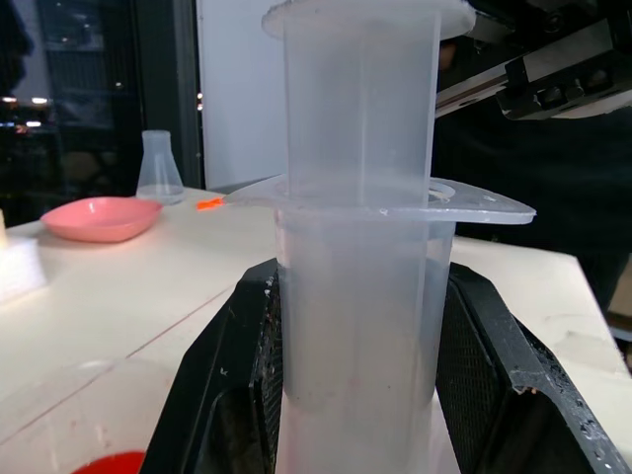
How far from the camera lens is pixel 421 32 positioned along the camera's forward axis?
6.9cm

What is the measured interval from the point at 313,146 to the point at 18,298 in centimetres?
48.6

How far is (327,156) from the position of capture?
7.2cm

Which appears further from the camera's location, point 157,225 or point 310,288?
point 157,225

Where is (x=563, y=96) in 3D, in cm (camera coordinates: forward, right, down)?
(10.6, 6.8, -4.0)

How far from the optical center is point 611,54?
0.097 m

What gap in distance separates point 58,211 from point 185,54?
68.0cm

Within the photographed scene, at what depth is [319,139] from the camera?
0.237 ft

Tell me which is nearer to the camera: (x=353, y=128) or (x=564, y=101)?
(x=353, y=128)

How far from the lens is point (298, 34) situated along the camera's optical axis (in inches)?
2.75

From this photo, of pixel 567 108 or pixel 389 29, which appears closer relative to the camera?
pixel 389 29

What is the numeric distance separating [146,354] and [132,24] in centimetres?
104.5

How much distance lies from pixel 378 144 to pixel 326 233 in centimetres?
1.9

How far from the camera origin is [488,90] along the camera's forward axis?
0.119m

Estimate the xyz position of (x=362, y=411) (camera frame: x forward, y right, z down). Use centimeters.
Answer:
(8.1, 1.0, 3.6)

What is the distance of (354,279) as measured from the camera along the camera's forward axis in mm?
74

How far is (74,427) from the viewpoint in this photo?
0.252 metres

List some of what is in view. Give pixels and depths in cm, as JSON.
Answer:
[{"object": "plunger", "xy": [359, 98], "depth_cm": 7.0}]
